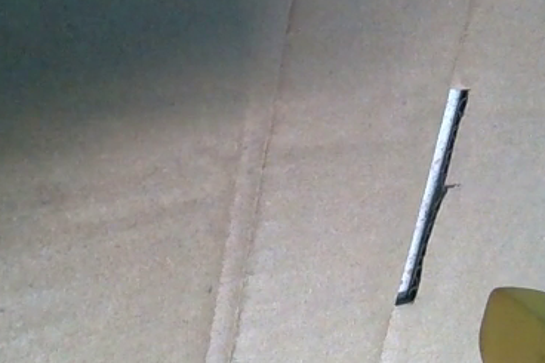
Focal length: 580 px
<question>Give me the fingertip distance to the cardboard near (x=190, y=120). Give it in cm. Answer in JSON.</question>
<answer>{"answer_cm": 3.4}</answer>
